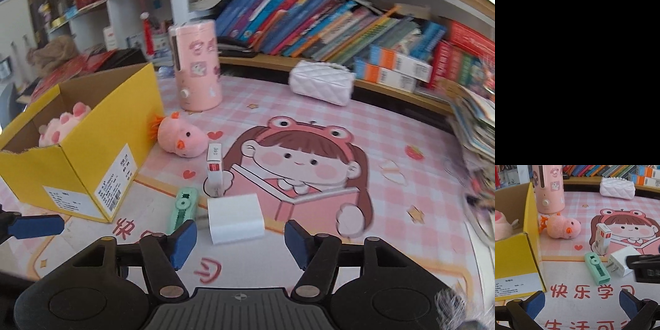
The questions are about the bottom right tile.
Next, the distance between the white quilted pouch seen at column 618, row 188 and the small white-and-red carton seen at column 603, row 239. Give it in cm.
28.5
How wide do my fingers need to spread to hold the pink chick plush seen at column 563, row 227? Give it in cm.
4.6
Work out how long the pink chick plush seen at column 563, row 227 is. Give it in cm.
7.3
